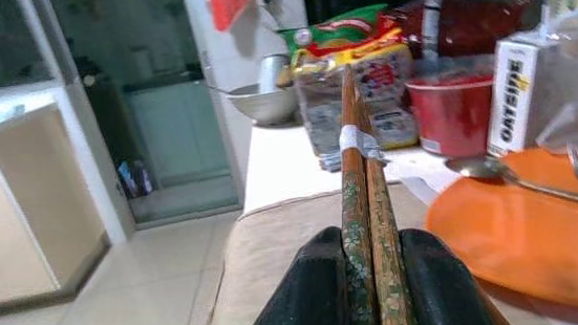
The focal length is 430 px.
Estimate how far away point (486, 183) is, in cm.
38.8
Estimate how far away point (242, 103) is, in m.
0.75
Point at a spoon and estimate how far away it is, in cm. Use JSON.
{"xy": [482, 167], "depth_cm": 40.1}
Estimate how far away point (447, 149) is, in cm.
48.8
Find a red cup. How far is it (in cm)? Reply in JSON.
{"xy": [451, 107], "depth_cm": 46.3}
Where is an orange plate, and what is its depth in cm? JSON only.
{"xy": [528, 241], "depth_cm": 29.4}
